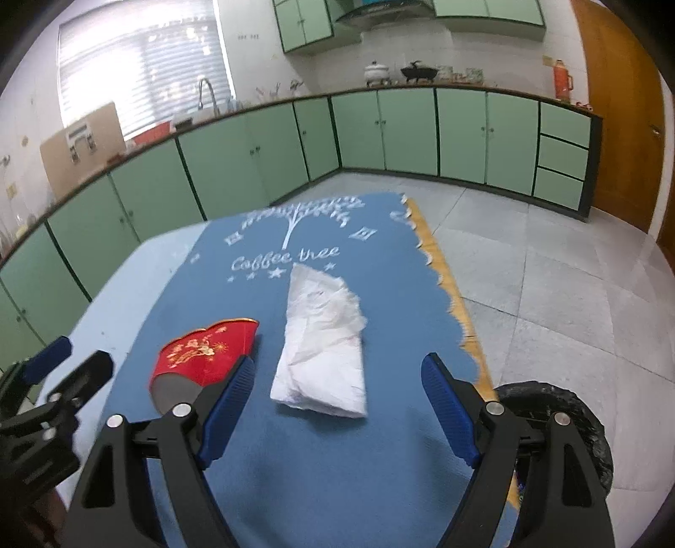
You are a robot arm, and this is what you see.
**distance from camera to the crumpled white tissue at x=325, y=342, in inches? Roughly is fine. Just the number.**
7

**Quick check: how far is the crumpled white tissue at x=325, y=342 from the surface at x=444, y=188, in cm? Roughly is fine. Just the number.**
187

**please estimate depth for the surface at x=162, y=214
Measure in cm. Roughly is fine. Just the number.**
119

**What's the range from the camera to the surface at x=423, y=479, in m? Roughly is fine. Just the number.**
0.11

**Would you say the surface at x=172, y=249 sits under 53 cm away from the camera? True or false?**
True.

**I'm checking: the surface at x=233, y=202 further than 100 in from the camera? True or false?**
False.

